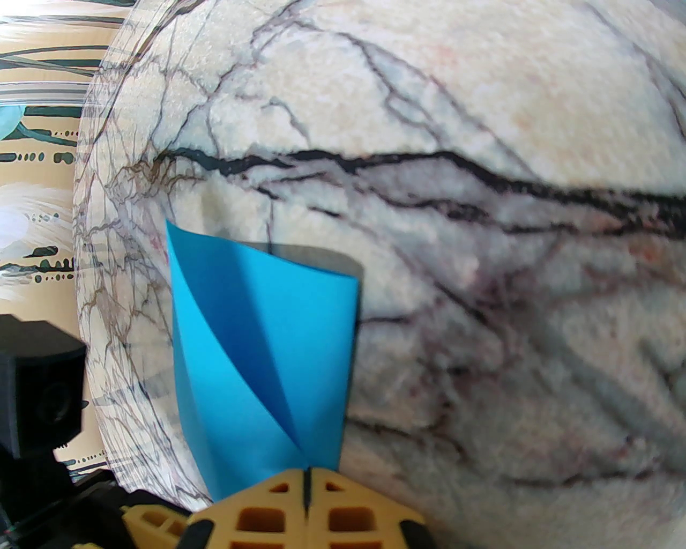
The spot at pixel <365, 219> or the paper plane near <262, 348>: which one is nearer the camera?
spot at pixel <365, 219>

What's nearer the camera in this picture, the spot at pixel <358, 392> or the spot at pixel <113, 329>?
spot at pixel <358, 392>

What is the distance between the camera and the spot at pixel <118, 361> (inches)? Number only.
10.6

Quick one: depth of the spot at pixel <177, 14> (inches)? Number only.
6.0

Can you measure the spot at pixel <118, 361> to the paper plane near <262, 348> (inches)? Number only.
9.3

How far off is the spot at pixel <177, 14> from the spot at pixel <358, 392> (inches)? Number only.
8.3

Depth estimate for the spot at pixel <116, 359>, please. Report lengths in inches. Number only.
10.8

